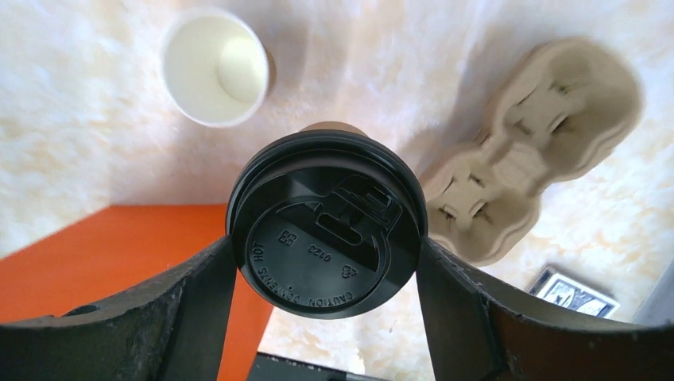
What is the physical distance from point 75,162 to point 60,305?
0.234m

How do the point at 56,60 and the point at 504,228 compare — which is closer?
the point at 504,228

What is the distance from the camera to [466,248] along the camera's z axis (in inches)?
13.54

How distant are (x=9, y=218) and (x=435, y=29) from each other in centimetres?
56.0

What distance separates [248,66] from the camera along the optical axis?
0.356 metres

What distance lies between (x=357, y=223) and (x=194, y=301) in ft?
0.204

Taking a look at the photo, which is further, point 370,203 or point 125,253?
point 125,253

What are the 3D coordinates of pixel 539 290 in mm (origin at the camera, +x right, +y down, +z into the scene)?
(238, 116, 401)

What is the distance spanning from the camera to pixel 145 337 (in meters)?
0.069

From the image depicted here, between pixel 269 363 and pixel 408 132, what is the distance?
1.218ft

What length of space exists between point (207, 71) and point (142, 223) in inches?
6.91

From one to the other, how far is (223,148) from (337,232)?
0.963 ft

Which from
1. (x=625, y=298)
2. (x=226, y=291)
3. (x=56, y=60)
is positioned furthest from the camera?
(x=625, y=298)

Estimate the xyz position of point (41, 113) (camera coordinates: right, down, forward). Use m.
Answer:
(-0.337, -0.091, 0.387)

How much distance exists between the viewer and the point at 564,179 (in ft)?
0.981

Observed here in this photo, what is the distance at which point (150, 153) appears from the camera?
395 millimetres

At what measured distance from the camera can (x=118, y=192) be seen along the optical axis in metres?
0.413

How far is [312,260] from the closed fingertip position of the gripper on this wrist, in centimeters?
1.6

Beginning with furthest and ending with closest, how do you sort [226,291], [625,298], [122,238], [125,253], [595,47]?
[625,298]
[122,238]
[125,253]
[595,47]
[226,291]

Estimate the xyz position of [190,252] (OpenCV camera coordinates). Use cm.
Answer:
(-13.2, 5.3, 30.8)

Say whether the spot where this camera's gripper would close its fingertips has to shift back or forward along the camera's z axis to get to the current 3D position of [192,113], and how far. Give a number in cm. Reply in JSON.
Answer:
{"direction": "forward", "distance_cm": 13.8}

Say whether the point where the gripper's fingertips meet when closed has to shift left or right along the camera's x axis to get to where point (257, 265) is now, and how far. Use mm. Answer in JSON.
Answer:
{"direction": "left", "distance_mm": 28}

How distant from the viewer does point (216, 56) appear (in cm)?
34.8

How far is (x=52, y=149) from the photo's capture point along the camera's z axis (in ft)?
1.315

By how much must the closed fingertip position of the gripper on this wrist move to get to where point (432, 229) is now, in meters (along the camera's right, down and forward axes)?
(0.099, 0.016, 0.193)

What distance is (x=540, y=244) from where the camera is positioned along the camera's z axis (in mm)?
401

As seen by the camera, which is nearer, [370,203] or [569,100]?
[370,203]
